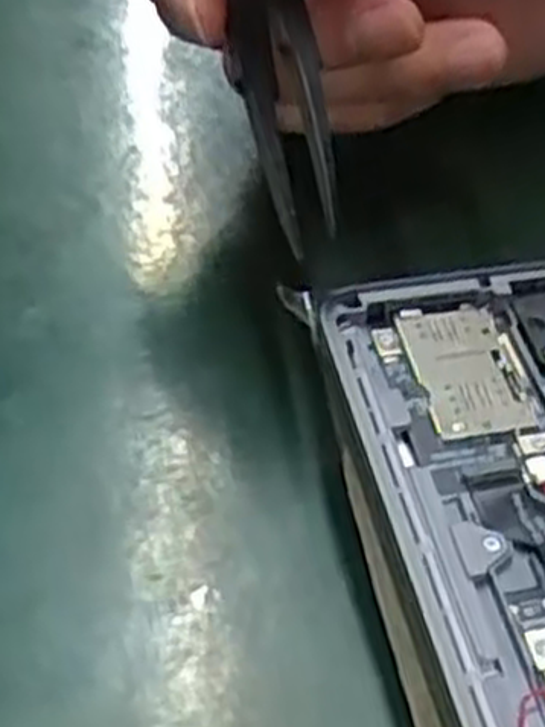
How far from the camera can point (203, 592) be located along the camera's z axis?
0.597ft

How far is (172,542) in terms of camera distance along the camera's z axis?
189mm

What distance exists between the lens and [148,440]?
20.4 centimetres

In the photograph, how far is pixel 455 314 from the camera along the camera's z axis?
0.633ft

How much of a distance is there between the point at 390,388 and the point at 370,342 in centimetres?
1.2

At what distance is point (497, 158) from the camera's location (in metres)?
0.293

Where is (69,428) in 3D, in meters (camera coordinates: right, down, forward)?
(-0.036, 0.012, 0.206)

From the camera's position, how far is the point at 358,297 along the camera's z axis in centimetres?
19.1

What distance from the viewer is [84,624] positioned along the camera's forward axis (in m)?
0.177

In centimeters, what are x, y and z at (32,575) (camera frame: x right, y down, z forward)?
(-3.8, 3.4, 18.3)

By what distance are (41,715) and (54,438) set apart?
5.4 cm

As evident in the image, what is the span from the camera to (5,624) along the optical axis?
0.176m

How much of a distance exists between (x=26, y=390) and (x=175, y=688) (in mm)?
68

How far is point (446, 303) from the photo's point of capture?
0.632 feet

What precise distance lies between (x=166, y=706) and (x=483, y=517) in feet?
0.177

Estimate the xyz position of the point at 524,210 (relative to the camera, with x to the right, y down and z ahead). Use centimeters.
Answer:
(6.7, -4.1, 30.6)

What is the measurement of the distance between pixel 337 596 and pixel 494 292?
0.057 meters
